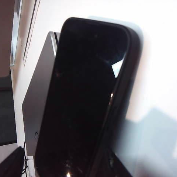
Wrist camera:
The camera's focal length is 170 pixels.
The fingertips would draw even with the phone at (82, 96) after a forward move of 4 centimeters.
